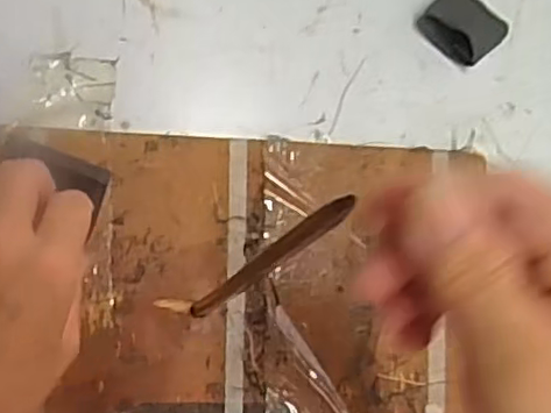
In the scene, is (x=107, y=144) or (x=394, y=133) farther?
(x=394, y=133)

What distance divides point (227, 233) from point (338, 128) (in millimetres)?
89

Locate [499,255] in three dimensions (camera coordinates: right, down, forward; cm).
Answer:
(5.6, 1.3, 18.7)

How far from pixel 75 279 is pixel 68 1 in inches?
6.76

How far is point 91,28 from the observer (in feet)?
1.228

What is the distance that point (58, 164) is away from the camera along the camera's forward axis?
13.43 inches

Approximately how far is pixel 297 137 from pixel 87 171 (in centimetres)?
11.4

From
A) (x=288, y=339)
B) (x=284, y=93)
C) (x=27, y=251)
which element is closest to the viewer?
(x=27, y=251)

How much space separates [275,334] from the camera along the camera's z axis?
1.164 feet

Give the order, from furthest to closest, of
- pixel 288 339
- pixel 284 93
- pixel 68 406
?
1. pixel 284 93
2. pixel 288 339
3. pixel 68 406

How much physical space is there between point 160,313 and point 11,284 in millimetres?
97

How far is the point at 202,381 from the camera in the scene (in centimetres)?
34.1

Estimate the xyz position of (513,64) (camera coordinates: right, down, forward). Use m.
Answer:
(0.131, -0.077, 0.426)

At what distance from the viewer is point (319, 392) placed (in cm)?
35.6

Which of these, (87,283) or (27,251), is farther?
(87,283)

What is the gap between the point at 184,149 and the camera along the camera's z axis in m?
0.363

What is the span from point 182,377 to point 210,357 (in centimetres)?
1.7

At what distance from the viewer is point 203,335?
13.58 inches

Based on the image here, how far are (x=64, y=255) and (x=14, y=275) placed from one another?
0.071 ft

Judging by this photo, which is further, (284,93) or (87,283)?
(284,93)

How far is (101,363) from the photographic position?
0.331 metres

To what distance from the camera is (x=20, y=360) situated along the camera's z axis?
25.6 cm

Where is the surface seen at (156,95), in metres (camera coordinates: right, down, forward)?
(-0.063, -0.058, 0.376)
